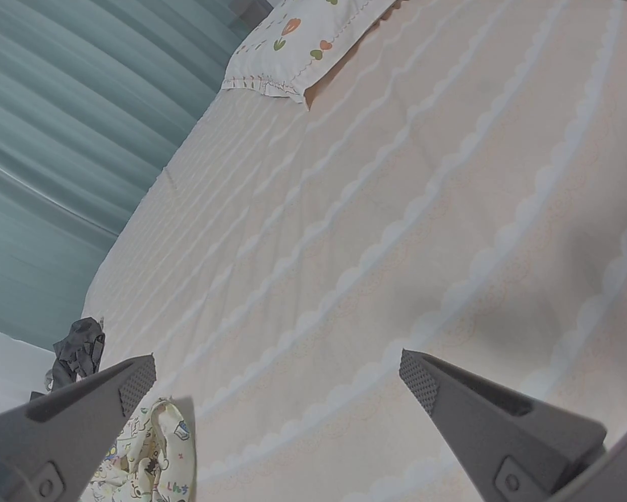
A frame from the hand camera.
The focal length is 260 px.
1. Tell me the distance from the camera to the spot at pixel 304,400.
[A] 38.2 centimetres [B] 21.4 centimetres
[B] 21.4 centimetres
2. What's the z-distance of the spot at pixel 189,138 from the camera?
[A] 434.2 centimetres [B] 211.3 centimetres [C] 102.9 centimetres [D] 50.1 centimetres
[C] 102.9 centimetres
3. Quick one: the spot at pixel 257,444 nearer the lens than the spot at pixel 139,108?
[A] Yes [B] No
[A] Yes
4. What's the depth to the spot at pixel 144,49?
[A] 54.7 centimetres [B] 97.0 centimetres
[B] 97.0 centimetres
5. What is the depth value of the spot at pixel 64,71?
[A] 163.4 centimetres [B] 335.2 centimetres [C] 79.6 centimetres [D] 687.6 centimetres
[C] 79.6 centimetres
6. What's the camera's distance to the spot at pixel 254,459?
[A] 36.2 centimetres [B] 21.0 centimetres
[B] 21.0 centimetres
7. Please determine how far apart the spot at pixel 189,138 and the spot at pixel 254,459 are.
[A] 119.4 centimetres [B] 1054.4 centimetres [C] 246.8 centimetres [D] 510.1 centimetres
[A] 119.4 centimetres
